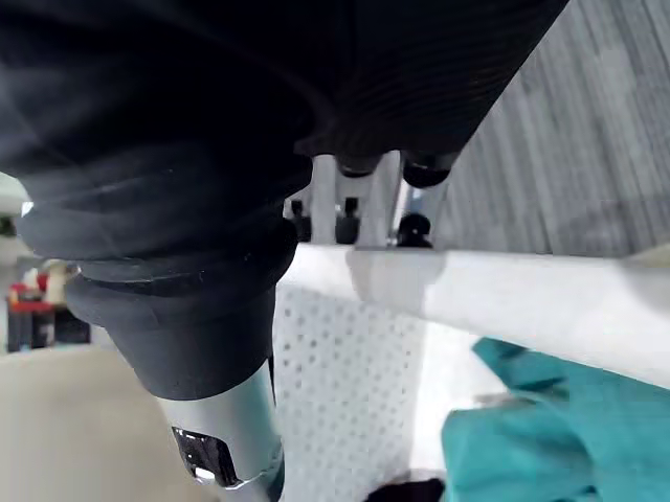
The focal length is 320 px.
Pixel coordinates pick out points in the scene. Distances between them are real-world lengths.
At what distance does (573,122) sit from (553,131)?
28 millimetres

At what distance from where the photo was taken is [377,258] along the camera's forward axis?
9.8 cm

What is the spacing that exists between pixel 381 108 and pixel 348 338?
6.21 inches

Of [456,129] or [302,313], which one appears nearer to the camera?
[456,129]

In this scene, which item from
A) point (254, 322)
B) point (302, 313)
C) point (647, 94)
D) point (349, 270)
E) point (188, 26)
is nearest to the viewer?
point (188, 26)

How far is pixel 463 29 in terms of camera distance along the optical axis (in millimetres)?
47

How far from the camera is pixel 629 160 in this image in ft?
1.504

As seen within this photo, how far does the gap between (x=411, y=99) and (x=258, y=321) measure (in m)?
0.053

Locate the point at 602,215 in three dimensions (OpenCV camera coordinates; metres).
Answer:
(0.424, -0.073, 0.484)

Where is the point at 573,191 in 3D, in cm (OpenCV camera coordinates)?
(39.9, -11.6, 51.1)

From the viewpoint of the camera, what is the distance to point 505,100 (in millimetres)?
584

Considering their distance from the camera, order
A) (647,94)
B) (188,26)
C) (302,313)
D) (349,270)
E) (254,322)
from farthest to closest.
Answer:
(647,94) → (302,313) → (349,270) → (254,322) → (188,26)

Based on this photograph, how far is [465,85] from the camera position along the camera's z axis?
61 millimetres

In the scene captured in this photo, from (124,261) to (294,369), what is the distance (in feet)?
0.502

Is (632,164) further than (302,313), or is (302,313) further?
(632,164)

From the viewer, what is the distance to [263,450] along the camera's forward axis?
0.070 m

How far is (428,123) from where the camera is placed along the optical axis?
7.2cm

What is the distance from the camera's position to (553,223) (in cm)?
53.3

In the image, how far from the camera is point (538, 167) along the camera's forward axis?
54.7 centimetres

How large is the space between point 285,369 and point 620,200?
565 millimetres

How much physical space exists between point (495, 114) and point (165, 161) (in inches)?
27.76

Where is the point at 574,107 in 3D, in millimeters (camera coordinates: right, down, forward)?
(399, -253, 507)

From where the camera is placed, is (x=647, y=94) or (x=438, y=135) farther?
(x=647, y=94)
